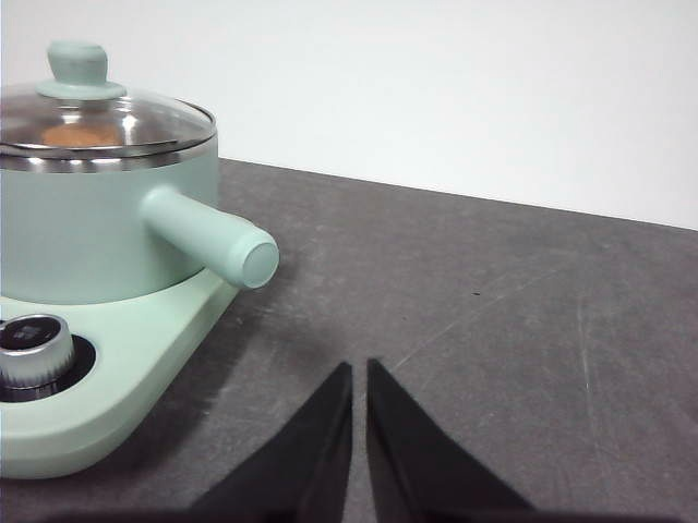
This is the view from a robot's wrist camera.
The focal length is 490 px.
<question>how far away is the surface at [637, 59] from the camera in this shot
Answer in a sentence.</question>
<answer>The camera is 24.7 inches from the surface at [637, 59].</answer>
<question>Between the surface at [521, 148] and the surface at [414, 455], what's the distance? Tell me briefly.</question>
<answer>Estimated: 26.8 inches.</answer>
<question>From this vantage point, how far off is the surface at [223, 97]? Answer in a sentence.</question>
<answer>It's about 28.5 inches away.</answer>
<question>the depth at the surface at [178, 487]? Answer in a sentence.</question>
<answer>I'd say 10.0 inches.</answer>
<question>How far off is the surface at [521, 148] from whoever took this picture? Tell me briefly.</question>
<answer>Around 27.3 inches.</answer>
